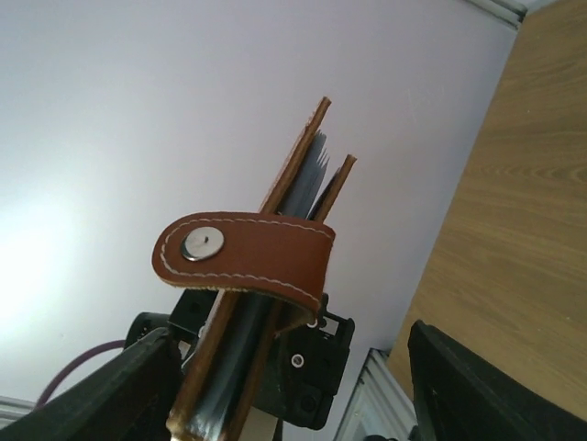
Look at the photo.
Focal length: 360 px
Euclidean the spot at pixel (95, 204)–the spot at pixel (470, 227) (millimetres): 646
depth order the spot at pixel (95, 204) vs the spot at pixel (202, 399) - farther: spot at pixel (95, 204)
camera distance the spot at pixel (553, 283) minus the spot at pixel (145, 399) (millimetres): 352
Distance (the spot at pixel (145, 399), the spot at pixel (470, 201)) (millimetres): 648
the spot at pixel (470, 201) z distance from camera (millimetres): 625
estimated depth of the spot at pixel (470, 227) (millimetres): 603
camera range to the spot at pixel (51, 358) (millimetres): 657
